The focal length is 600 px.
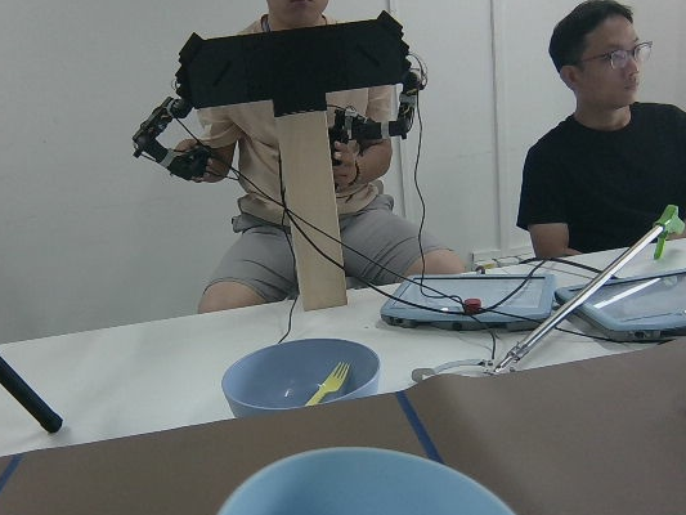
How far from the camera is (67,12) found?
7.012 ft

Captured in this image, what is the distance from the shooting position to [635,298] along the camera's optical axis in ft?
3.399

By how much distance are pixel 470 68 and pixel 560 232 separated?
1155 millimetres

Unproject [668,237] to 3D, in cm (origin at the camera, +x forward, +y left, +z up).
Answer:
(142.1, -75.2, 4.5)

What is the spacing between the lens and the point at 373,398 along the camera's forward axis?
2.056 ft

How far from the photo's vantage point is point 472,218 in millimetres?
2651

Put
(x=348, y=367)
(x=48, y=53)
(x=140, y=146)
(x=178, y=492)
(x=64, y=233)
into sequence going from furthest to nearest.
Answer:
(x=64, y=233) > (x=48, y=53) > (x=140, y=146) > (x=348, y=367) > (x=178, y=492)

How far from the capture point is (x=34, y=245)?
2308mm

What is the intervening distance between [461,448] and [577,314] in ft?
1.889

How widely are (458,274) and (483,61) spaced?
155.5 centimetres

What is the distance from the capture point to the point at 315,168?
1.171m

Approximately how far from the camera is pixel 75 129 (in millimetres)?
2238

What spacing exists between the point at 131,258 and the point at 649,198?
184.3 cm

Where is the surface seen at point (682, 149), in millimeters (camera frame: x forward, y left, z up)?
(1558, -856, 270)

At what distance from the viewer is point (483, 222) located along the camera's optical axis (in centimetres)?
266.5

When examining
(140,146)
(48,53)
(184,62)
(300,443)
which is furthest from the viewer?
(48,53)

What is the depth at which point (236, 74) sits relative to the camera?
1.102 metres

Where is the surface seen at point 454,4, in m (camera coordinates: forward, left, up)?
(2.424, -0.440, 0.997)

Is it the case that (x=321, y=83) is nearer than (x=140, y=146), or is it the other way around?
(x=321, y=83)

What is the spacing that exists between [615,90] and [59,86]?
185.7cm

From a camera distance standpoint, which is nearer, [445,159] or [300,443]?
[300,443]

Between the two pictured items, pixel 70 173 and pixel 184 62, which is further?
pixel 70 173

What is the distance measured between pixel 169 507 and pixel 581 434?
0.360 meters
